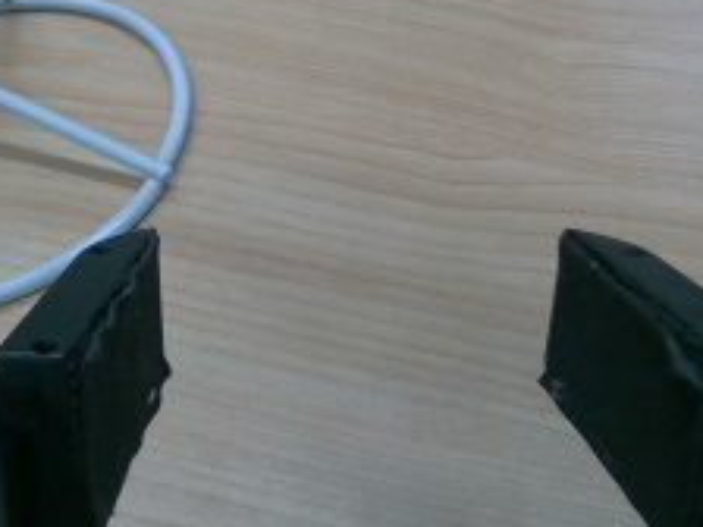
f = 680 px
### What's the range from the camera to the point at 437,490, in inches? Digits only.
5.8

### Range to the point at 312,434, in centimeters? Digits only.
15.2

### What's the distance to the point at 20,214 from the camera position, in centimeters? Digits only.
18.5

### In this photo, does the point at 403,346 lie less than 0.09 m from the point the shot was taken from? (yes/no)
no

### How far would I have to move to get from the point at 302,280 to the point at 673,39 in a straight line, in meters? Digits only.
0.154

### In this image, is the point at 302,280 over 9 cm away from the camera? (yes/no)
yes

